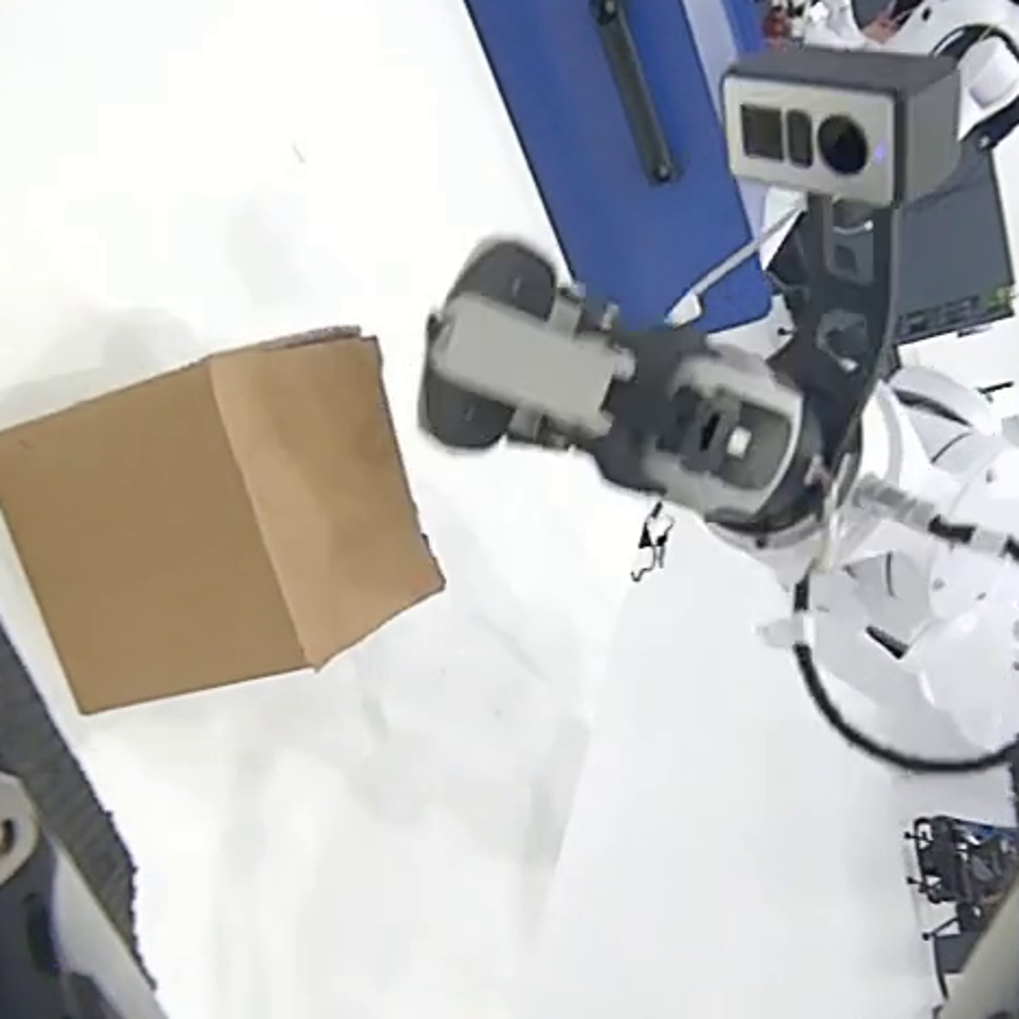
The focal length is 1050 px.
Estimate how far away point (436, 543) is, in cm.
50.2
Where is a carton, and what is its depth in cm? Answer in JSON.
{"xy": [207, 523], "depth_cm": 25.8}
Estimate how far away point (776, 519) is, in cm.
35.8
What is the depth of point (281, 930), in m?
0.34
